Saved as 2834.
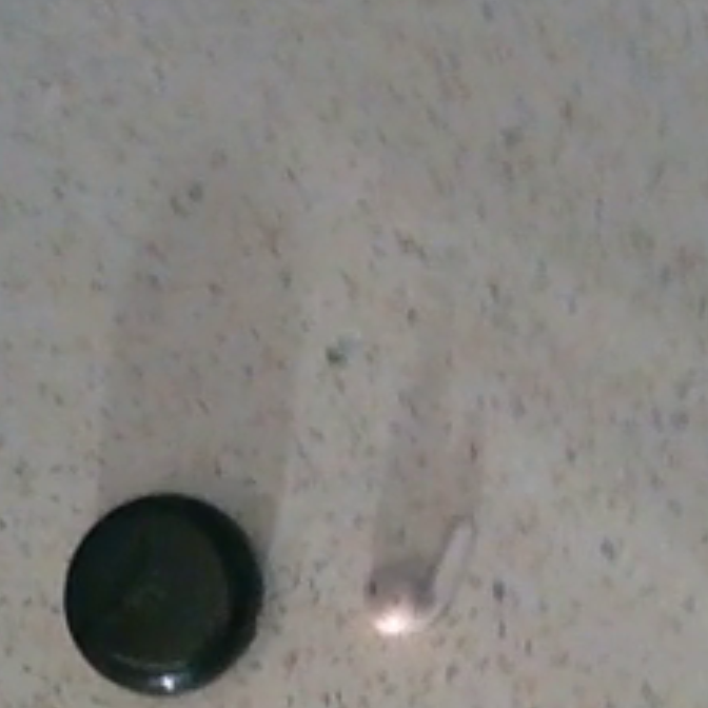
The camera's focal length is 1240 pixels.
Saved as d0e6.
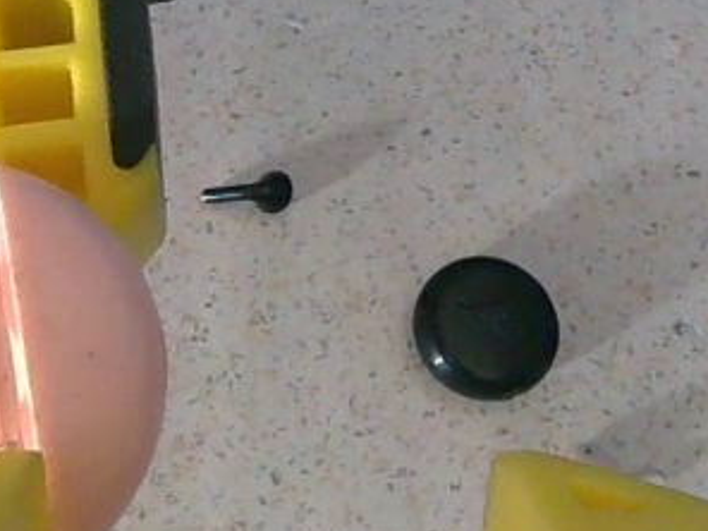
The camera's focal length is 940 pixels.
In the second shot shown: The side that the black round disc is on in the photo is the right.
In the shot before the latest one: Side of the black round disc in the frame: left.
